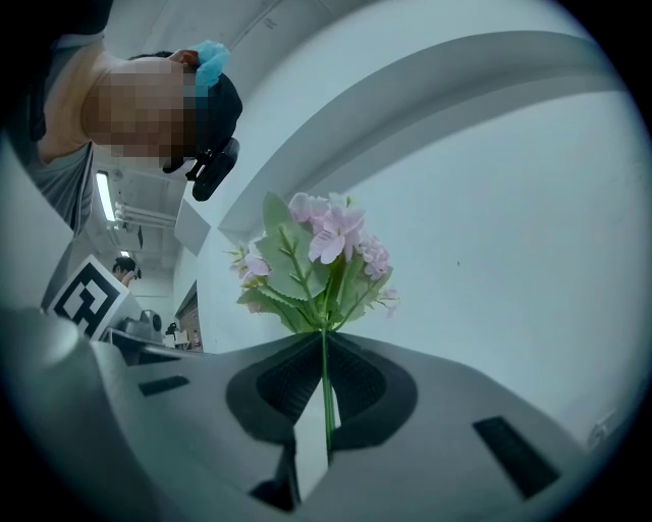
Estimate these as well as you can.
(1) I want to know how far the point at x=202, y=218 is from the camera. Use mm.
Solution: 602 mm.
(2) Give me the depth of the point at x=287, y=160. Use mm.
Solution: 426 mm.
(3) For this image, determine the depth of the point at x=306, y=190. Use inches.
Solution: 20.8 in.
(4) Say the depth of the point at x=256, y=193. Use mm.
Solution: 516 mm.
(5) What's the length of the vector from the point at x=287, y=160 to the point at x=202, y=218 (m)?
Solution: 0.515 m.
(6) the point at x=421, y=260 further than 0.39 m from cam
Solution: Nope.
